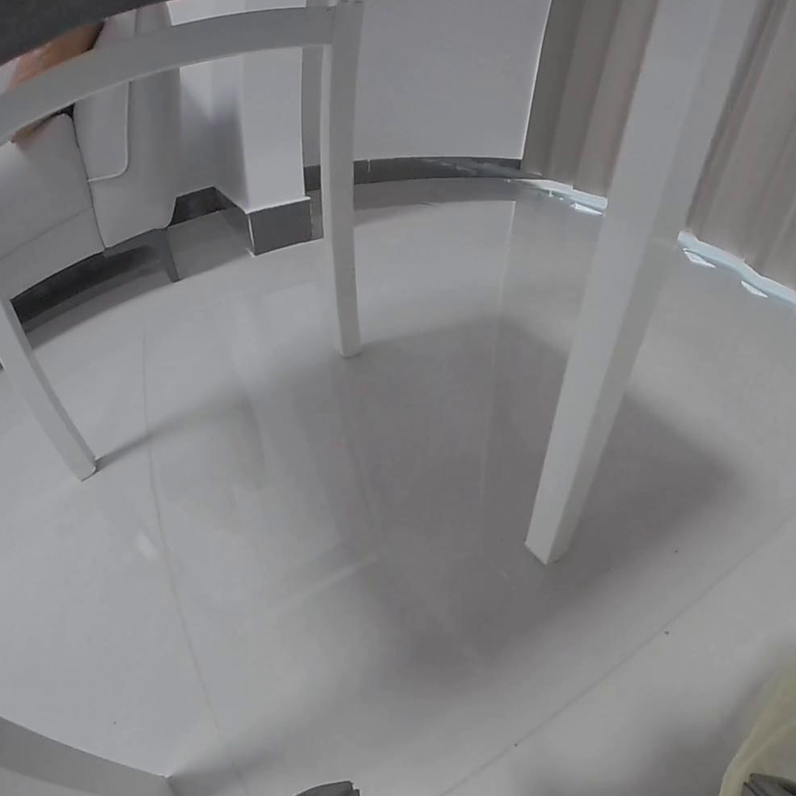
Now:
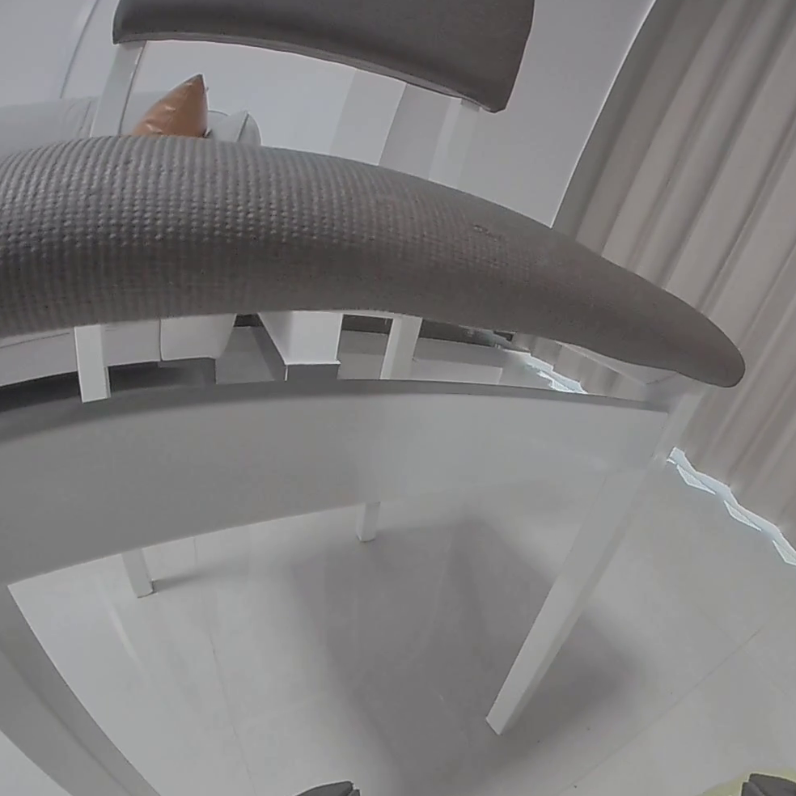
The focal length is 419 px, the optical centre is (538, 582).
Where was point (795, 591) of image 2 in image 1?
out of view
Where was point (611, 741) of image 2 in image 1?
[709, 568]
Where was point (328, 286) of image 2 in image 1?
moved
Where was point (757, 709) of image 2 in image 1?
out of view
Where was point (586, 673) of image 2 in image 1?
[663, 480]
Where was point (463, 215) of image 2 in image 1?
moved
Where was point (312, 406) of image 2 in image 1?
moved
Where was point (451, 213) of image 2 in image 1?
moved
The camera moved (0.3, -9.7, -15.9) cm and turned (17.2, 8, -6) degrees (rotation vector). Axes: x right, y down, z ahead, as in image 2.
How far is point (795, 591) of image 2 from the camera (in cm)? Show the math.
In image 1: out of view, so can't triangulate
Estimated depth: about 109.7 cm
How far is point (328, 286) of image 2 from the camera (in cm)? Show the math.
In image 1: it moved, so can't triangulate
Estimated depth: about 6.7 cm
